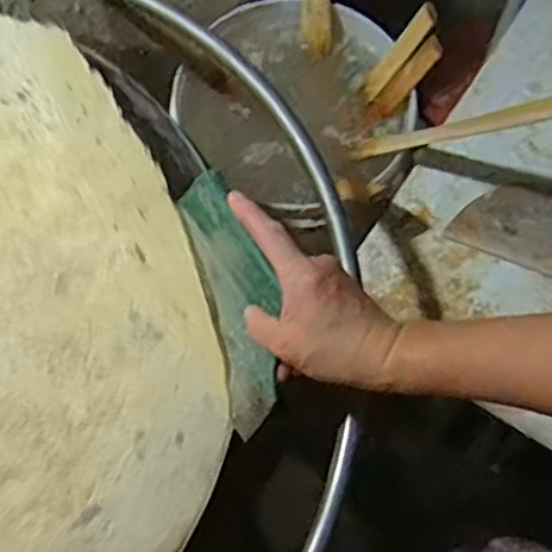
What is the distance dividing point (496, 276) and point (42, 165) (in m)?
0.48

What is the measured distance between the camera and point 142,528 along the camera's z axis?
20.22 inches

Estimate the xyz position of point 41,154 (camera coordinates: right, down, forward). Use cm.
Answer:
(-20.3, -10.4, 62.6)

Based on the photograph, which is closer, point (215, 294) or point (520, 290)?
point (215, 294)

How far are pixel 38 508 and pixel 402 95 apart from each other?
615 millimetres

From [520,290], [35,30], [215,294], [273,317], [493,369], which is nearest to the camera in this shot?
[493,369]

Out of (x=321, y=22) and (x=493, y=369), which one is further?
(x=321, y=22)

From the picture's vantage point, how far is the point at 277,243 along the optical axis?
47.6cm

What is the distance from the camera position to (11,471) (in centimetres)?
53.1

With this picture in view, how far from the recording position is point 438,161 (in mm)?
850

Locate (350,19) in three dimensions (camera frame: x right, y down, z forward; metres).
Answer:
(0.090, -0.310, 0.904)

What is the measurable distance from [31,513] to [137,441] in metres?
0.09

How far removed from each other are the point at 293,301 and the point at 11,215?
282mm

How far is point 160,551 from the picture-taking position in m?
0.51

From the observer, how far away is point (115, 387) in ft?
1.82

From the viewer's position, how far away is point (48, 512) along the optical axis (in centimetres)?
52.1

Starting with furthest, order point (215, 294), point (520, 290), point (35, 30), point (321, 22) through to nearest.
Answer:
1. point (321, 22)
2. point (520, 290)
3. point (35, 30)
4. point (215, 294)

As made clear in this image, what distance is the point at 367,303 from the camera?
47.8 centimetres

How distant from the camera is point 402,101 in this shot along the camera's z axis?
87.8 cm

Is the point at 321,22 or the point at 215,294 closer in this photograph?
the point at 215,294

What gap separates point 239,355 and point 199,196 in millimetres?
118

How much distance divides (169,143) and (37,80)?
0.13 metres

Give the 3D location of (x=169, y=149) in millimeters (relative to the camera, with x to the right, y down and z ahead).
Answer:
(-94, -110, 640)
